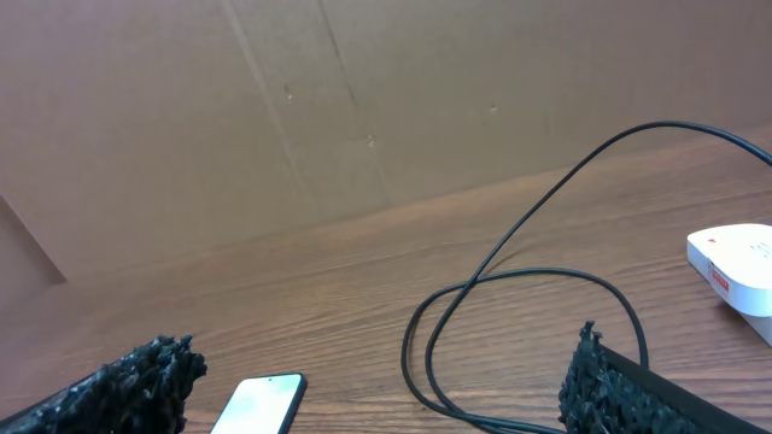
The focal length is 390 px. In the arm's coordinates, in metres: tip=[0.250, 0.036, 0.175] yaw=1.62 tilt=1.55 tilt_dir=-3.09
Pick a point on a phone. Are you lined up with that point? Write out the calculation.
Phone: at (261, 408)
Where the gripper would land if lowered vertically: below the picture
Offset right in the picture ≈ -0.175 m
Offset up in the picture ≈ 0.165 m
Picture right, in the arm's axes = (cos(yaw), sin(yaw)) = (cos(1.62), sin(1.62)) = (-0.049, 0.999)
Picture up, in the arm's axes = (-sin(yaw), cos(yaw)) = (-0.999, -0.049)
Move = offset right × picture right + offset up × picture up = -0.175 × (-0.049, 0.999) + 0.165 × (-0.999, -0.049) = (-0.156, -0.183) m
New position = tip + move = (0.250, 0.036) + (-0.156, -0.183) = (0.094, -0.147) m
Distance to move = √((-0.156)² + (-0.183)²) = 0.240 m
Lined up (within 0.02 m)? 0.240 ≥ 0.02, so no
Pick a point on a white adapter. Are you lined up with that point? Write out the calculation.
White adapter: at (730, 270)
Where the gripper would land if lowered vertically: below the picture
Offset right in the picture ≈ 0.194 m
Offset up in the picture ≈ 0.145 m
Picture right, in the arm's axes = (cos(yaw), sin(yaw)) = (cos(1.62), sin(1.62)) = (-0.049, 0.999)
Picture up, in the arm's axes = (-sin(yaw), cos(yaw)) = (-0.999, -0.049)
Move = offset right × picture right + offset up × picture up = 0.194 × (-0.049, 0.999) + 0.145 × (-0.999, -0.049) = (-0.154, 0.187) m
New position = tip + move = (0.250, 0.036) + (-0.154, 0.187) = (0.096, 0.223) m
Distance to move = √((-0.154)² + 0.187²) = 0.242 m
Lined up (within 0.02 m)? 0.242 ≥ 0.02, so no
